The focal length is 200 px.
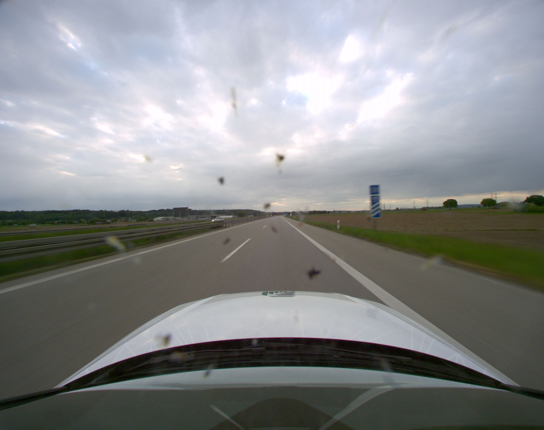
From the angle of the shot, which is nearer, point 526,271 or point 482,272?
point 526,271

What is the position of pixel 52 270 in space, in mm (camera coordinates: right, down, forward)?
(-6478, 1611, 5901)

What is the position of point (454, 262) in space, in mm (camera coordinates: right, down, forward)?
(5339, 1447, 6077)

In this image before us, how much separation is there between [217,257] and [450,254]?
780 cm

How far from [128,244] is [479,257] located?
13.8 metres

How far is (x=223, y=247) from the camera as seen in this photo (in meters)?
9.91

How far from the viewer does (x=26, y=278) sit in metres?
5.10

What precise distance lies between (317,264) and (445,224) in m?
47.6

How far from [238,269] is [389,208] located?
11.5 meters

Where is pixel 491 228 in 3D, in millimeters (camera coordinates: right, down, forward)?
(33549, 2194, 31696)

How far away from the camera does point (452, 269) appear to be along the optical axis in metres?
5.50

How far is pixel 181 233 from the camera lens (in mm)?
16739

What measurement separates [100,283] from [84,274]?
1.38m

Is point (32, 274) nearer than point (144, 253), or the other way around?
point (32, 274)

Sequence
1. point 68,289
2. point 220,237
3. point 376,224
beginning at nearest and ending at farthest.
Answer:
point 68,289 < point 220,237 < point 376,224

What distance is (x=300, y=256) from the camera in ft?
24.5

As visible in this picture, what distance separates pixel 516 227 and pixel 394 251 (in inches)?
1513

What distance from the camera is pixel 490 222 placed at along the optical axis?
39868mm

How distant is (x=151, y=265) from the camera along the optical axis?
636cm

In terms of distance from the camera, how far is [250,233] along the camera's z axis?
17.3 m

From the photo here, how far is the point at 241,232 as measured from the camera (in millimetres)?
18040

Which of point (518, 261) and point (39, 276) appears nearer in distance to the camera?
point (518, 261)

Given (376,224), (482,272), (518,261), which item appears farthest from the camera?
(376,224)
